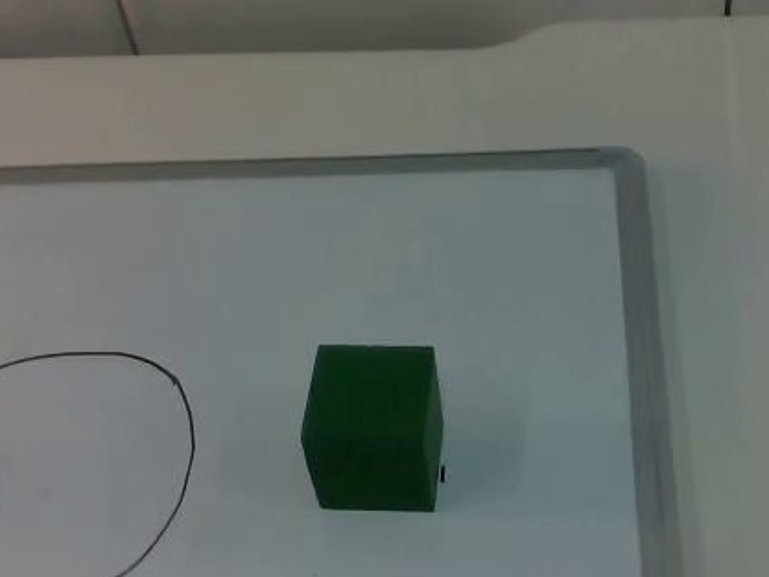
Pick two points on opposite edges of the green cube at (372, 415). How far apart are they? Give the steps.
True span ≈ 6.8 cm
Edges: (370, 508), (374, 344)
Apparent span = sqrt((374 - 370)^2 + (508 - 344)^2) = 164 px
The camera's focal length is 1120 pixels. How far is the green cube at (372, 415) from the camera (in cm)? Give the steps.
Distance from the camera = focal length * true span / apparent span = 1120 * 6.8 / 164 = 46.4 cm
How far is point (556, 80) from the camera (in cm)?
66.8
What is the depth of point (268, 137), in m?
0.652
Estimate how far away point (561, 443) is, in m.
0.485
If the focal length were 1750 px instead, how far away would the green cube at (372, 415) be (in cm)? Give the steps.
Distance from the camera = focal length * true span / apparent span = 1750 * 6.8 / 164 = 72.6 cm
